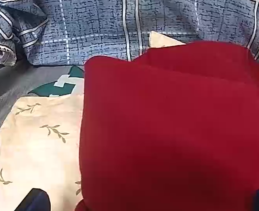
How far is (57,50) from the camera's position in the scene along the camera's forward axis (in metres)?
0.27

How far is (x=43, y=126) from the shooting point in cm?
18.0

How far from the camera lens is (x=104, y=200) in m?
0.12

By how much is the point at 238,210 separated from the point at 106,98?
0.11 meters

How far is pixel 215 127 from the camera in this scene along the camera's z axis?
0.464 feet

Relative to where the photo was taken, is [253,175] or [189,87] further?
[189,87]

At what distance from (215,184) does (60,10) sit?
23.3 cm

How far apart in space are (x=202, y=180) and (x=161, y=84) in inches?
2.94

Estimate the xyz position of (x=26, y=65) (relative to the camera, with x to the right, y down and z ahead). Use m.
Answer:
(-0.121, -0.048, 0.261)

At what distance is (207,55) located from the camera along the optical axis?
22.1cm

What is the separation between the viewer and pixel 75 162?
0.505 ft

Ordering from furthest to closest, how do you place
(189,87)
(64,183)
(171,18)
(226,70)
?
(171,18), (226,70), (189,87), (64,183)

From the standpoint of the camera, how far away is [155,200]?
0.12 m

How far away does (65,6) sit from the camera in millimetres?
244

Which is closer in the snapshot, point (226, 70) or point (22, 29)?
point (226, 70)

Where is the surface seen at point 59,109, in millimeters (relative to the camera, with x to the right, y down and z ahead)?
(-60, 3, 198)
